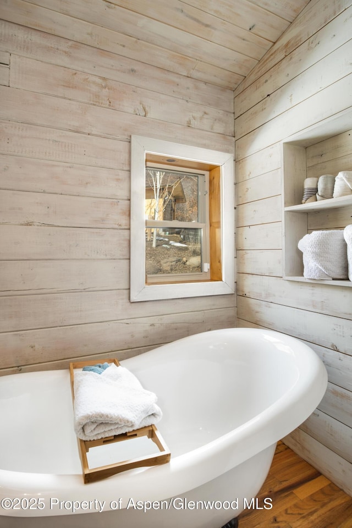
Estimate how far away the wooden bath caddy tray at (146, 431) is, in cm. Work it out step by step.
Endpoints: (97, 360), (126, 471)
True size ≈ 29.2 cm
Apparent size = √((126 − 97)² + (471 − 360)²) = 115 px
Focal length ≈ 280 px
Depth = focal length × true size / apparent size = 280 × 29.2 / 115 = 71.1 cm
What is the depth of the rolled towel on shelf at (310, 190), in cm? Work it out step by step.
Endpoints: (311, 177), (308, 202)
True size ≈ 13.0 cm
Apparent size = √((311 − 308)² + (202 − 177)²) = 25 px
Depth = focal length × true size / apparent size = 280 × 13.0 / 25 = 145.6 cm
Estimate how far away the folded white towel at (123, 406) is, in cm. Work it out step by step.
Endpoints: (74, 411), (162, 412)
True size ≈ 27.1 cm
Apparent size = √((162 − 74)² + (412 − 411)²) = 88 px
Depth = focal length × true size / apparent size = 280 × 27.1 / 88 = 86.2 cm
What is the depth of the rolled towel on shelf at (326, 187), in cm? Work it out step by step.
Endpoints: (326, 174), (324, 199)
True size ≈ 12.3 cm
Apparent size = √((326 − 324)² + (199 − 174)²) = 25 px
Depth = focal length × true size / apparent size = 280 × 12.3 / 25 = 137.8 cm
